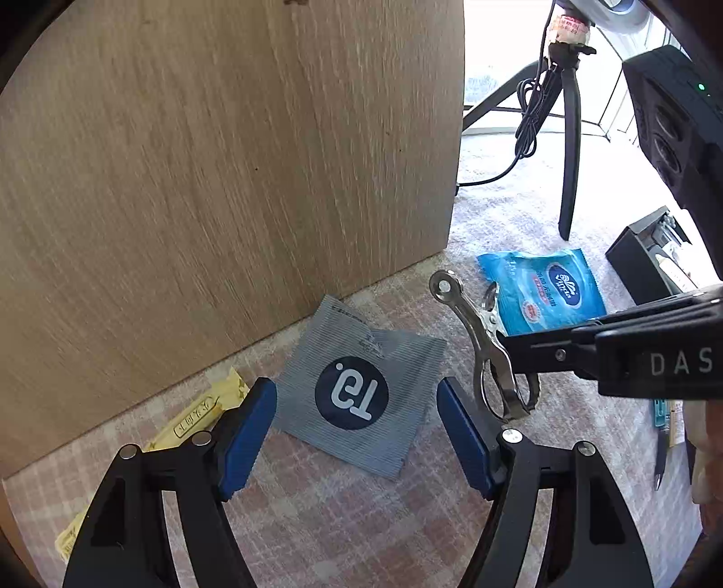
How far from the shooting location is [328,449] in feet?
0.350

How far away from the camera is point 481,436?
7.2 centimetres

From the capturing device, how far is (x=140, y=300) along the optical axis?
0.236 feet

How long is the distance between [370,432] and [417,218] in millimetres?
99

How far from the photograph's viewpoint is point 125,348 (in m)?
0.078

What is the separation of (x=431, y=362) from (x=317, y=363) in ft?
0.174

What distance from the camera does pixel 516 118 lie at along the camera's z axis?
0.285 m

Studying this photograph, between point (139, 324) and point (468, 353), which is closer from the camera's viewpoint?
point (139, 324)

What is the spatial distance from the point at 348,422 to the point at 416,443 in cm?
3.1

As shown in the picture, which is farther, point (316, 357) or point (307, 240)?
point (316, 357)

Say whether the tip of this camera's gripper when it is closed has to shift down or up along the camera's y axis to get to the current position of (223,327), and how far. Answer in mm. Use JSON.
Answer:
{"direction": "up", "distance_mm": 26}

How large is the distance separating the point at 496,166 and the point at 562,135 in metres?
0.309

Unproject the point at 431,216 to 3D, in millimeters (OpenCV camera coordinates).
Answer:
(36, -45, 129)

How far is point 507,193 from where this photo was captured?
197 mm

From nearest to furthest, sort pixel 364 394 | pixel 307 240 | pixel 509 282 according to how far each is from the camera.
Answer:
1. pixel 307 240
2. pixel 364 394
3. pixel 509 282

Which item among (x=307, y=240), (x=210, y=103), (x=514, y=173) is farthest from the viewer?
(x=514, y=173)

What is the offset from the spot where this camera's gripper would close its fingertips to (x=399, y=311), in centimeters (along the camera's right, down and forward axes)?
(2.1, -3.3, 0.9)

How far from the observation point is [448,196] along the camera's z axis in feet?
0.410

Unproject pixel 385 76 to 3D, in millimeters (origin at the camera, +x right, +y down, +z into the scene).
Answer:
(9, -75, 67)

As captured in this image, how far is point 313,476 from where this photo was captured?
0.331 ft

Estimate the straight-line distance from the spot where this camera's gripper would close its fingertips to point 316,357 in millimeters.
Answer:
23

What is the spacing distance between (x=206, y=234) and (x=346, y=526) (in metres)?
0.123

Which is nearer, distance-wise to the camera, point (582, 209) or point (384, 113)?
point (384, 113)

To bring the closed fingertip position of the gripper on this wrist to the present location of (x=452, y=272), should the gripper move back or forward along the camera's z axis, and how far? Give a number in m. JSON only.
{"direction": "forward", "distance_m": 0.022}

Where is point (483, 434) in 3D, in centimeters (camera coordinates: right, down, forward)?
(3.9, 3.9, 7.3)

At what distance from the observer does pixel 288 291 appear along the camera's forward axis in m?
0.113
